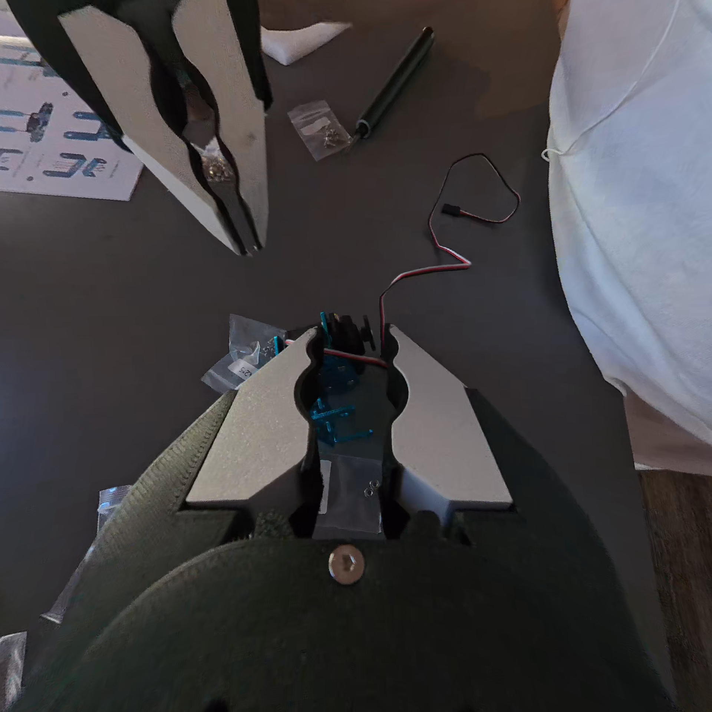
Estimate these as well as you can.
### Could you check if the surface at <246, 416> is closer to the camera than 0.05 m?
No

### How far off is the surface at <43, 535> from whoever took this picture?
~17 cm

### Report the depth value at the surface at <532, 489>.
~7 cm

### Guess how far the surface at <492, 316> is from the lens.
~22 cm

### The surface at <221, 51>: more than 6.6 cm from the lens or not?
Yes

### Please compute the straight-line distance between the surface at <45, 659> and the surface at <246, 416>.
~20 cm

